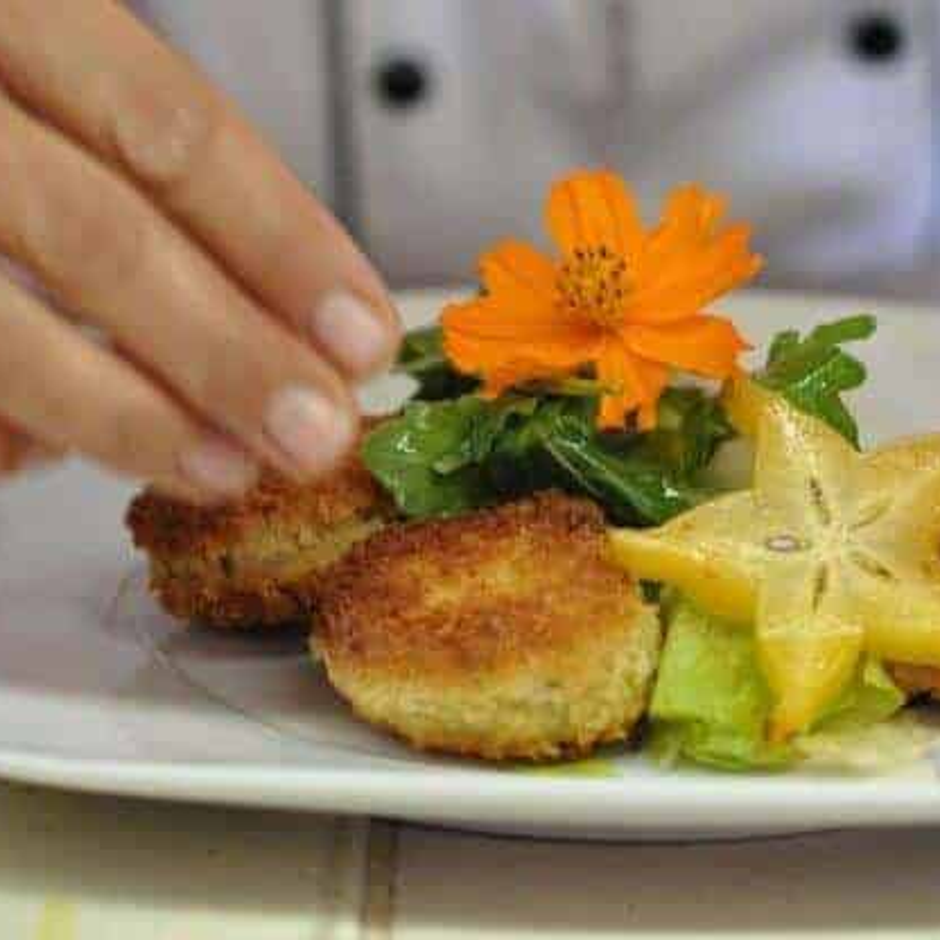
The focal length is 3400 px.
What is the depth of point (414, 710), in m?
0.545
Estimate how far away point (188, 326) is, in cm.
53.3
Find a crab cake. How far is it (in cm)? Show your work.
Pixel: (493, 633)
Endpoints: (317, 624), (656, 642)
Size in pixels = √((656 - 317)² + (642 - 624)²) = 339 px
Physical size ≈ 5.5 cm
Depth = focal length × physical size / size in pixels = 3400 × 5.5 / 339 = 55.2 cm
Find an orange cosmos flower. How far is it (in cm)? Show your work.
Pixel: (606, 297)
Endpoints: (446, 342), (758, 256)
Size in pixels = √((758 - 446)² + (342 - 256)²) = 324 px
Physical size ≈ 5.7 cm
Depth = focal length × physical size / size in pixels = 3400 × 5.7 / 324 = 59.8 cm
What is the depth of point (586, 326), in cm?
59.7
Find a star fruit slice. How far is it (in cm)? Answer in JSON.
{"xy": [830, 563], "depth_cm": 56.9}
